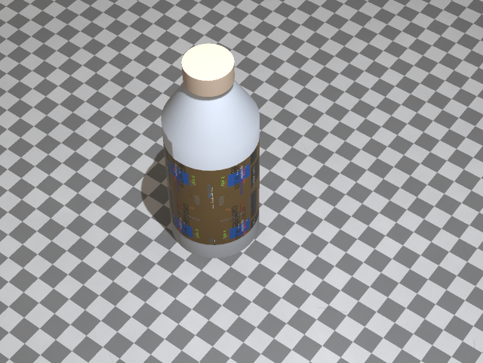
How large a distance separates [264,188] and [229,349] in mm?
129

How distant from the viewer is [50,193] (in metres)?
0.747

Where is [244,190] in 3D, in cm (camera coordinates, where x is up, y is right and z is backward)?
(-0.5, 0.2, -66.9)

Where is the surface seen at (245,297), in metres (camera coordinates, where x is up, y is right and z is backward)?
(-0.074, 0.003, -0.691)

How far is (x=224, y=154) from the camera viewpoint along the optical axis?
63.3 cm

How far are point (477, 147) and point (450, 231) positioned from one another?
79mm

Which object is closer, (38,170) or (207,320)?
(207,320)

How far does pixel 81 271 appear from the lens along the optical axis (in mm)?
706

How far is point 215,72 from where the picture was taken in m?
0.608

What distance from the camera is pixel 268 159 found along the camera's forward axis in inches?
30.10

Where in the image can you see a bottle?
(212, 156)

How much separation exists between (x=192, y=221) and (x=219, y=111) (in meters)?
0.093

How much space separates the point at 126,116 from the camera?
2.600 feet

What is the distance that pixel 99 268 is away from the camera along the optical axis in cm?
70.7

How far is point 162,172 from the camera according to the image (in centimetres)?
75.8

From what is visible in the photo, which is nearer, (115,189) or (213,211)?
(213,211)

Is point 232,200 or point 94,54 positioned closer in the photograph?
point 232,200

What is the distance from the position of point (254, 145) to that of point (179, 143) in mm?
47
